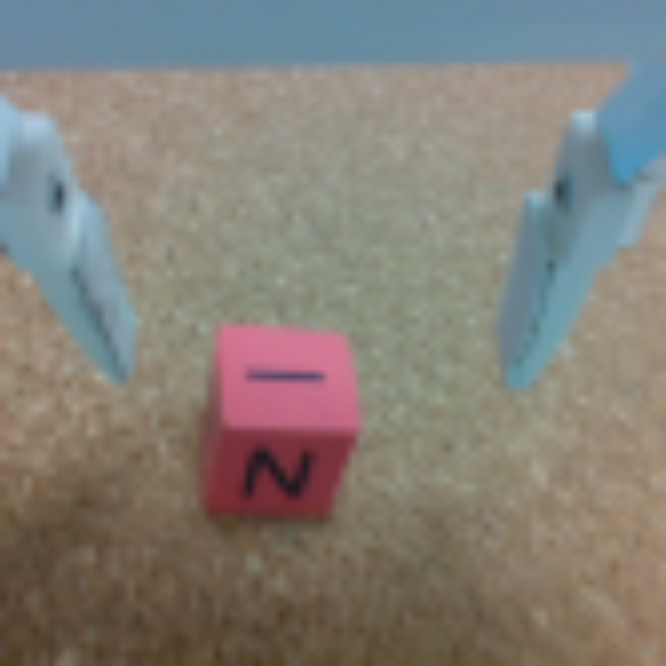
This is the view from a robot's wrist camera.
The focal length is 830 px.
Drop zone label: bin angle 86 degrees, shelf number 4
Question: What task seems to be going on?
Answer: Picking up a small cube

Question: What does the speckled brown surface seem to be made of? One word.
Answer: Cork

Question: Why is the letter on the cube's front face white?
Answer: The letter on the cube's front face is actually black.

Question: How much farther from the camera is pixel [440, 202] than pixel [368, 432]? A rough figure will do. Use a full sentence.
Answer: The depth offset of pixel [440, 202] relative to pixel [368, 432] is 90 millimeters.

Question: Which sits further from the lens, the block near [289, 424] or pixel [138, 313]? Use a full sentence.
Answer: Between pixel [138, 313] and the block near [289, 424], the object deeper in the scene is pixel [138, 313].

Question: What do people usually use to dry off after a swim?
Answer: A towel

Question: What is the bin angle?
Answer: The bin angle is 86 degrees.

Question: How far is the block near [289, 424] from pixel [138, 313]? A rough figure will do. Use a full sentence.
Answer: The Euclidean distance from the block near [289, 424] to pixel [138, 313] measures 85 millimeters.

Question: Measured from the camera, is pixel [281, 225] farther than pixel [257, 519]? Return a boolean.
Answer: true

